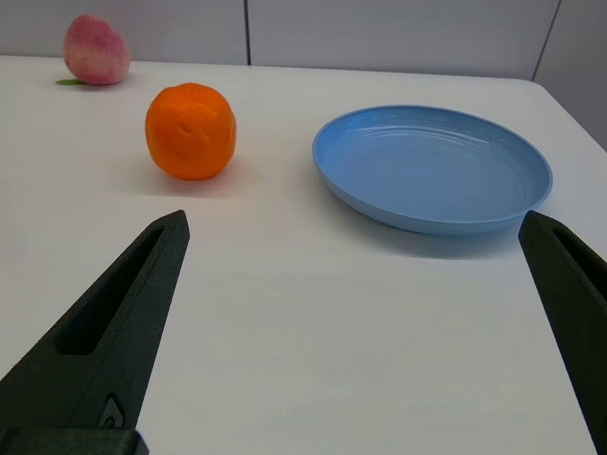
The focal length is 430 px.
If every pixel's x were replaced by width minus x, which side would the orange at x=191, y=131 land on, left or right?
=> right
To approach the orange at x=191, y=131, should a gripper at the image's centre head right or left in the picture?
=> left
